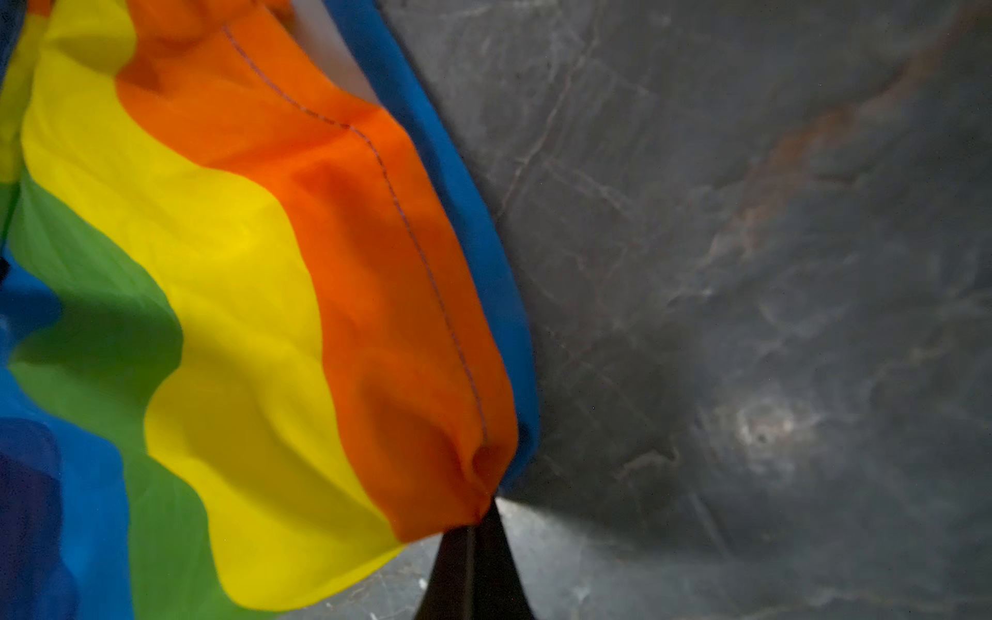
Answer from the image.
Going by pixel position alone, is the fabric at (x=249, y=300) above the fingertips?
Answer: Yes.
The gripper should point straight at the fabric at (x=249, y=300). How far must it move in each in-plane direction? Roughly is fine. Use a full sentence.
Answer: Relative to where the gripper currently aims, the fabric at (x=249, y=300) lies 63 mm left and 45 mm up.
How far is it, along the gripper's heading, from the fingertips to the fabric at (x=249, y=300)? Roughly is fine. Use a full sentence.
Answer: Depth-wise, along the approach, the fabric at (x=249, y=300) lies in front of the fingers by 28 mm.
